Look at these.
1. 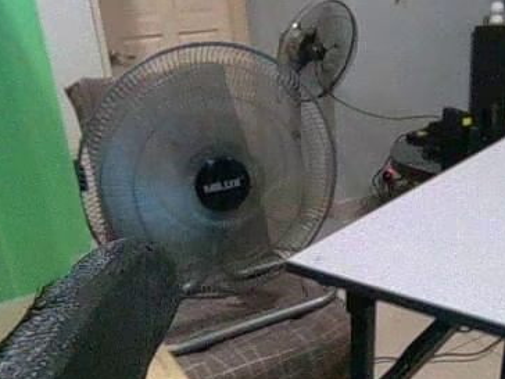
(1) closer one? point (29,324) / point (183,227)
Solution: point (29,324)
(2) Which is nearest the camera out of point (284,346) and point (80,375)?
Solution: point (80,375)
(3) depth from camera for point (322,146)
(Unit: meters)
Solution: ~1.012m
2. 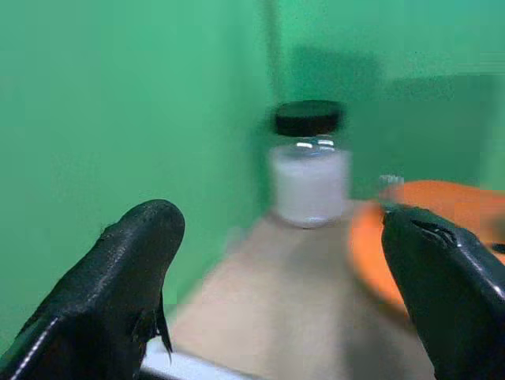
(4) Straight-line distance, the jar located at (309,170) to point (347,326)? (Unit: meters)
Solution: ~0.181m
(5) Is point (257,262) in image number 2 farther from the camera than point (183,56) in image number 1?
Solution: no
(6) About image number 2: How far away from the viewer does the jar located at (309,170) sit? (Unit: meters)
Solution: ~0.396m
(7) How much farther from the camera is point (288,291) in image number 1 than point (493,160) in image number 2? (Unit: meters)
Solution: 0.664m
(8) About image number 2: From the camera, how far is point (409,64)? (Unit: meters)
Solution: ~0.395m
